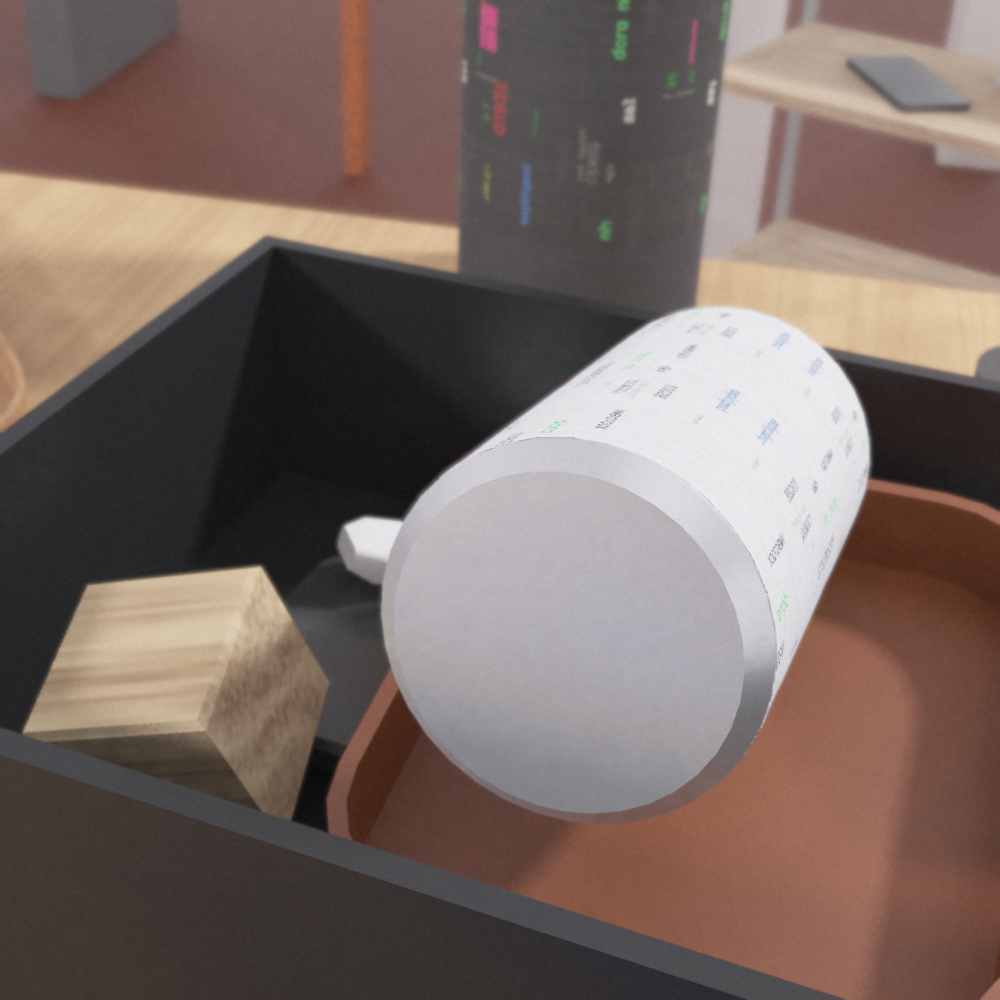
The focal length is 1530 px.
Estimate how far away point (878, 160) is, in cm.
320.1
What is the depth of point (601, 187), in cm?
49.4
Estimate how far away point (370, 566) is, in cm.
37.2
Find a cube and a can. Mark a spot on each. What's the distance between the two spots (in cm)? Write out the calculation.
Cube: at (188, 686), depth ≈ 28.8 cm
Can: at (629, 568), depth ≈ 23.4 cm
Difference across the image ≈ 8.2 cm
Depth difference = 28.8 − 23.4 = 5.4 cm
Straight-line distance = √(difference across the image² + depth difference²) = √(8.2² + 5.4²) = 9.8 cm
